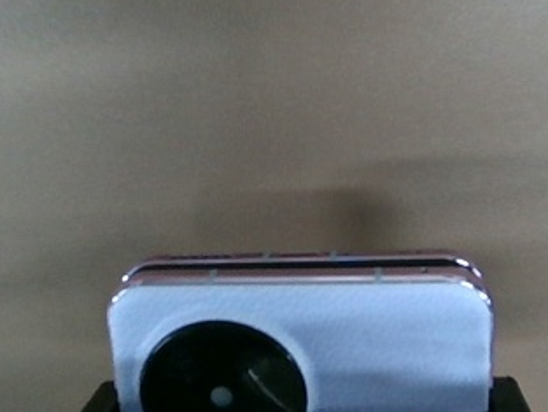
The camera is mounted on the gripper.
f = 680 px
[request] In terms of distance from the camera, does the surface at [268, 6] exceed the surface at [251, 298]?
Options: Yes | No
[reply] Yes
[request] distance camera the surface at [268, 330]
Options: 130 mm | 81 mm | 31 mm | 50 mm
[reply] 130 mm
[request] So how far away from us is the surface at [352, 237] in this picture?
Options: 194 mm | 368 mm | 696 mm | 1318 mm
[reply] 194 mm
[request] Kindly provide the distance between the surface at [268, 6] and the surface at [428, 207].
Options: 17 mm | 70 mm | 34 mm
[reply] 70 mm
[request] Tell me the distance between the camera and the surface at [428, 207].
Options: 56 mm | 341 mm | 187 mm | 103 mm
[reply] 187 mm
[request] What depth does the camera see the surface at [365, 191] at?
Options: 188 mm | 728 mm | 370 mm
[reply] 188 mm
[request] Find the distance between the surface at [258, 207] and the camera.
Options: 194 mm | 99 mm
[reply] 194 mm
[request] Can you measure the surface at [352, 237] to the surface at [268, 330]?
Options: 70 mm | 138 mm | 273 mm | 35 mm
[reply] 70 mm
